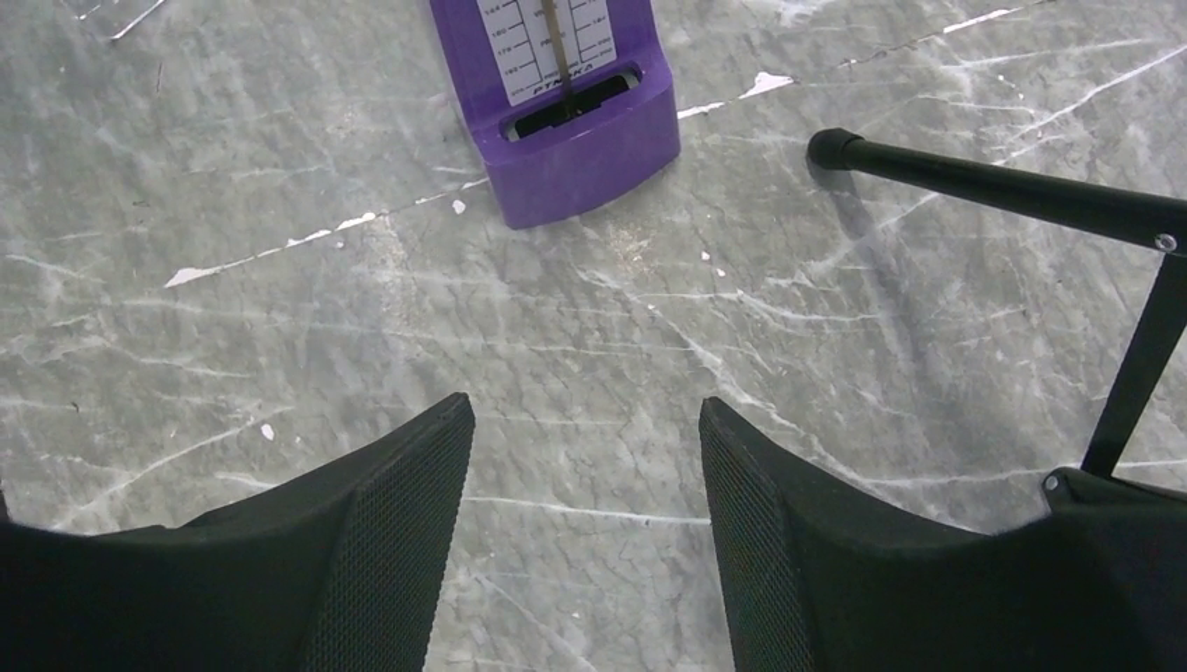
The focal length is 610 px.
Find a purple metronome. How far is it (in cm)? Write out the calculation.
Pixel: (570, 125)
Edges: (466, 118), (664, 59)
Span in the image = √((664 - 466)² + (118 - 59)²) = 207 px
Physical span ≈ 7.9 cm
Depth = focal length × physical span / span in the image = 610 × 7.9 / 207 = 23.3 cm
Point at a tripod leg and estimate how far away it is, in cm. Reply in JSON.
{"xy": [1151, 325], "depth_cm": 18.4}
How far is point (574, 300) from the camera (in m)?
0.292
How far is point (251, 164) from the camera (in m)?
0.301
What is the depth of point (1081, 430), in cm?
28.1
